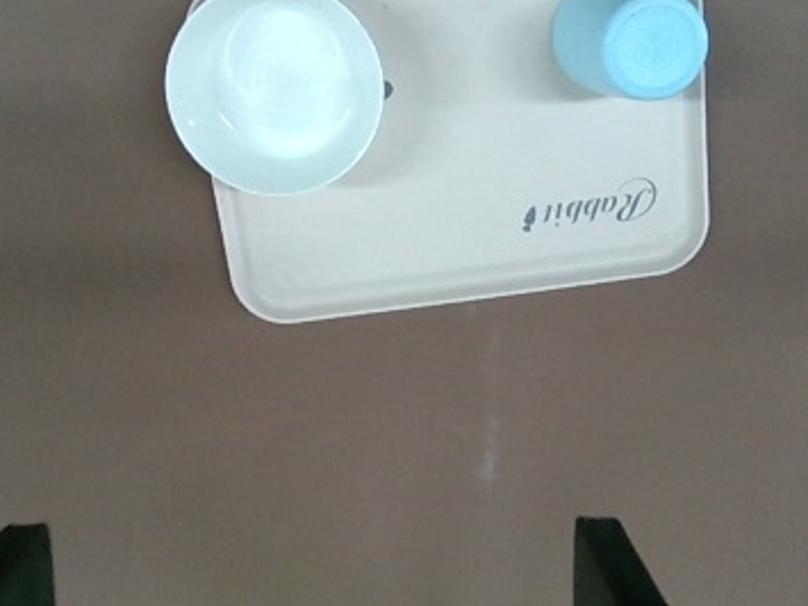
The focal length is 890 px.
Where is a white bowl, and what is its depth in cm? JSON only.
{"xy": [271, 74], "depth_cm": 51.9}
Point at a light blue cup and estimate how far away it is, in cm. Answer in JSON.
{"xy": [631, 39], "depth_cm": 44.5}
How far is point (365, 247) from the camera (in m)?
0.568
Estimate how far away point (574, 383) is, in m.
0.599
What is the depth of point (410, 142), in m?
0.550
